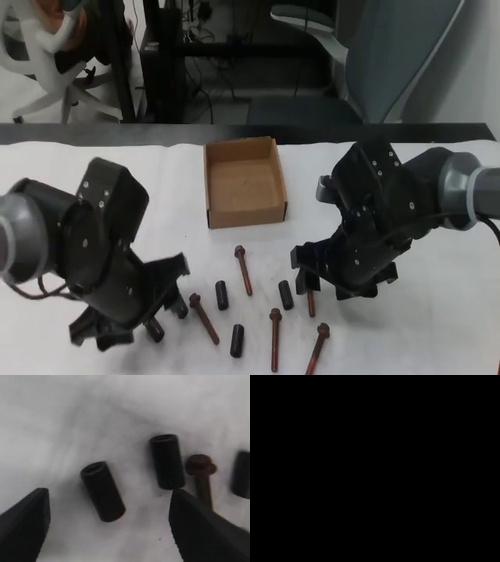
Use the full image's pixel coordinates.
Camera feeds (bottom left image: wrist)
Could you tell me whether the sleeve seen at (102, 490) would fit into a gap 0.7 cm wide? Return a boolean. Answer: False
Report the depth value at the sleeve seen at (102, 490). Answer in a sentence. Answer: From where the picture was taken, the sleeve seen at (102, 490) is about 0.129 m away.
